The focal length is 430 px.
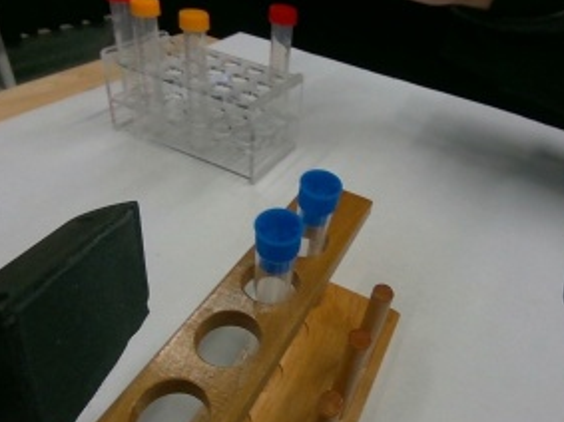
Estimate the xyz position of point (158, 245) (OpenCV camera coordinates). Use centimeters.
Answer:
(-8.3, 2.4, 30.2)

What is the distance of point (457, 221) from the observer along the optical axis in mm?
348

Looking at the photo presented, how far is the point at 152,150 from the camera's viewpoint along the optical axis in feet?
1.29

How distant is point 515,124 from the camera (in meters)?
0.50

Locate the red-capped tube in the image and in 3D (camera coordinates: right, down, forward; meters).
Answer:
(282, 34), at (0.001, -0.140, 0.340)

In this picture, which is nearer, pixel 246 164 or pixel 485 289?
pixel 485 289

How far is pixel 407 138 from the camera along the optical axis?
0.45 meters

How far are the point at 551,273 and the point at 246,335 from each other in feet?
0.76

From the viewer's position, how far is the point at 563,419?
0.22 m

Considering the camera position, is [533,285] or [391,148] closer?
[533,285]

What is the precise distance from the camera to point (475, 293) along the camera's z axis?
289 millimetres

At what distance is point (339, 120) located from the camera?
0.47 meters

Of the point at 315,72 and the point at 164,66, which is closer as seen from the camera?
the point at 164,66

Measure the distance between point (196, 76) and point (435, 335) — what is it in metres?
0.26

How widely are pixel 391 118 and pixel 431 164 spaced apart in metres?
0.10

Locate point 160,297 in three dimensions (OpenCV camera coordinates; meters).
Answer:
(-0.073, 0.052, 0.269)

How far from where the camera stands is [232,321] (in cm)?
16.2

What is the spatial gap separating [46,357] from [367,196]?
32.3 cm
